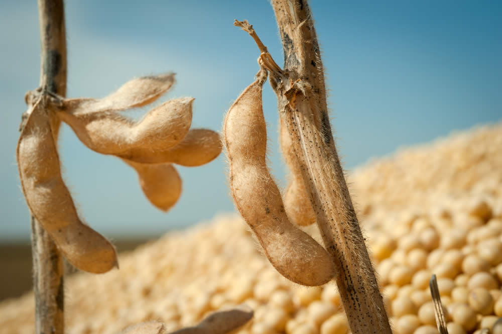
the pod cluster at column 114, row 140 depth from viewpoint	13 cm
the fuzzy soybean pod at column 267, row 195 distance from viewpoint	10 cm
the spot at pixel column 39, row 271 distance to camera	14 cm
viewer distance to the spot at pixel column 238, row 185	11 cm
